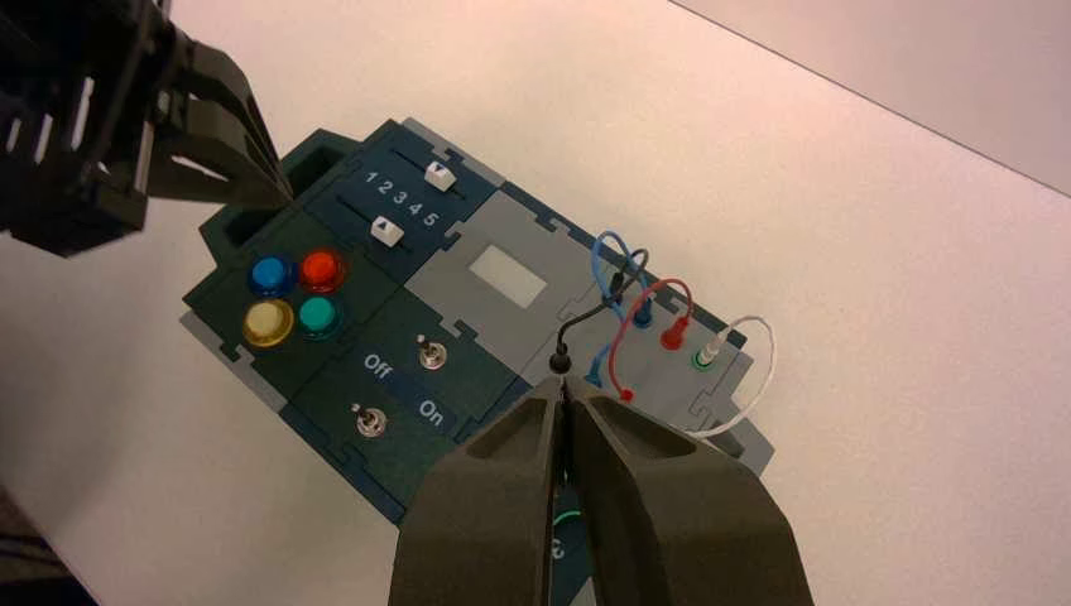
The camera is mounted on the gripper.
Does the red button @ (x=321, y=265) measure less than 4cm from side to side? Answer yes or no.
Yes.

